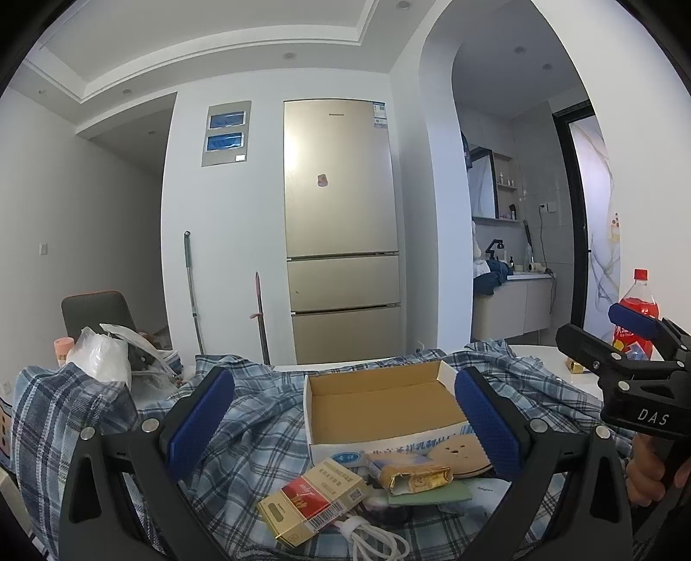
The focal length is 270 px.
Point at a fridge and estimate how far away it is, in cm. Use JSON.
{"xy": [341, 244], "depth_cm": 119.4}
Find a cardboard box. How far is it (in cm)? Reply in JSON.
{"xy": [358, 414], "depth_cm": 36.0}
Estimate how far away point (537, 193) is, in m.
1.70
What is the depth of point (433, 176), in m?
1.31
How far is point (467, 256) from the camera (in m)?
1.38
